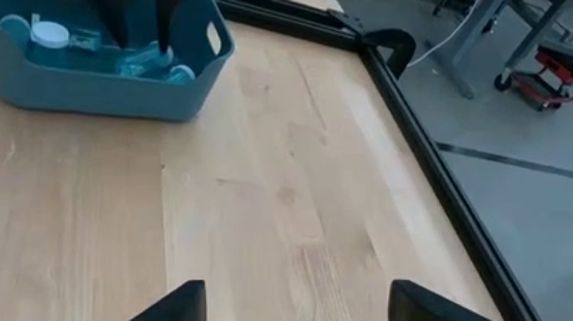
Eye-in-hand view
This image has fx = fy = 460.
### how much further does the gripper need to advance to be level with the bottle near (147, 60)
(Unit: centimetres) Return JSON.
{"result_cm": 37.1}

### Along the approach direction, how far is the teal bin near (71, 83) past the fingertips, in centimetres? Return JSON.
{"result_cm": 29.0}

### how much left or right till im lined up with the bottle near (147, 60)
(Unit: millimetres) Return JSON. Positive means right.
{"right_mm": -112}

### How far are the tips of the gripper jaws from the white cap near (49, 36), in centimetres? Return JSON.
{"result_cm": 34.0}

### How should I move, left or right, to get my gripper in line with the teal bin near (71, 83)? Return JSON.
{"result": "left"}

